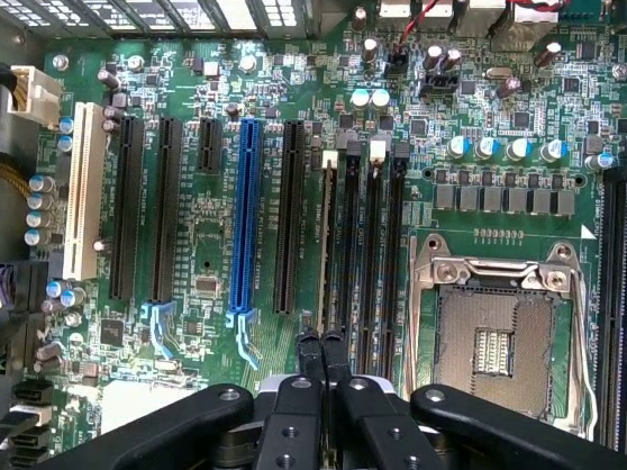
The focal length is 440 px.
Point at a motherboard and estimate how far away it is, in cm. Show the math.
Location: (196, 264)
Edge pixels: (28, 231), (603, 216)
Size in pixels = sqrt((603 - 28)**2 + (231 - 216)**2) = 575 px
True size ~ 27.0 cm
Distance = focal length * true size / size in pixels = 440 * 27.0 / 575 = 20.7 cm
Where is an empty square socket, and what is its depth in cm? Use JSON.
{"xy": [493, 349], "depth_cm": 19.7}
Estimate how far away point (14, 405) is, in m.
0.222
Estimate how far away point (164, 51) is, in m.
0.223
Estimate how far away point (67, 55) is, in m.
0.228
